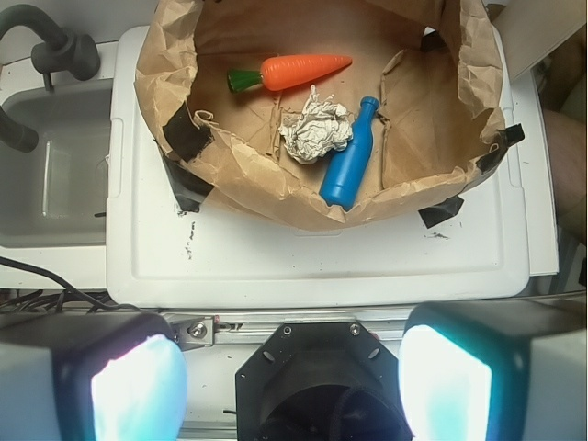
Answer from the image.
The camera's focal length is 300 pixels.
How far from the camera would you say the carrot located at column 302, row 69 is? (Unit: metres) Return JSON.
Answer: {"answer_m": 0.283}
Can you tell how far the wad located at column 316, row 128 is from the camera? (Unit: metres) Return JSON.
Answer: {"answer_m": 0.255}
Could you estimate how far the bottle located at column 349, row 157 is from the camera? (Unit: metres) Return JSON.
Answer: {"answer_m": 0.266}
Depth estimate for the dark faucet located at column 55, row 46, please. (Unit: metres) Return JSON.
Answer: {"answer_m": 0.285}
camera to the grey sink located at column 51, row 175 distance pls
(Unit: metres) Return JSON.
Answer: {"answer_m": 0.372}
In this image, is the point at column 538, row 36 over 0.59 m away from the camera? Return JSON.
Answer: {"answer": false}
What depth would a depth sensor at the camera report for the point at column 521, row 65? (Unit: metres) Return JSON.
Answer: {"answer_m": 0.278}
